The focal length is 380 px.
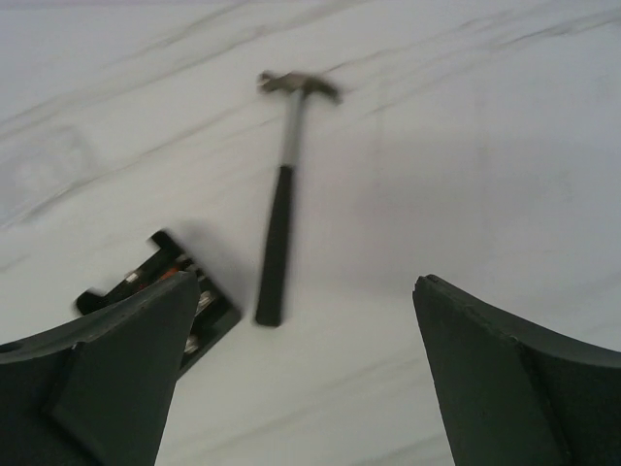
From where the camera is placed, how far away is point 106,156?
36.8 cm

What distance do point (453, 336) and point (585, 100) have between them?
34.3 centimetres

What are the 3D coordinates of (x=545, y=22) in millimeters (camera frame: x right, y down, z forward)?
(238, -217, 385)

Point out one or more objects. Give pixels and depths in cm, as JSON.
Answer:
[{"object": "box", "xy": [213, 316], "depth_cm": 27.2}]

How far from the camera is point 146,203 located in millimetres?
341

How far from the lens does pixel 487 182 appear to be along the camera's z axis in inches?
12.48

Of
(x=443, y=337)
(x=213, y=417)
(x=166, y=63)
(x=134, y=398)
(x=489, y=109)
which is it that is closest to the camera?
(x=134, y=398)

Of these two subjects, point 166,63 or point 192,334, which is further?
point 166,63

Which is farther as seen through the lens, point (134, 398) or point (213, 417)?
point (213, 417)

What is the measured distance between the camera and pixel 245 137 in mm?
361

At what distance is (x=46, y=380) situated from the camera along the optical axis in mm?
64

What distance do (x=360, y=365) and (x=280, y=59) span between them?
1.029ft

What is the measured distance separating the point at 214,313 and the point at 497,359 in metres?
0.22

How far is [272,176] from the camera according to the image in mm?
339

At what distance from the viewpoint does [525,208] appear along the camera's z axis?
0.998ft

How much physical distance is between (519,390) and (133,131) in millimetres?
397

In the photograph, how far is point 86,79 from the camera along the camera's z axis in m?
0.42

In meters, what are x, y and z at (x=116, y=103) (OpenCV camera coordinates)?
(-0.206, -0.139, 0.397)
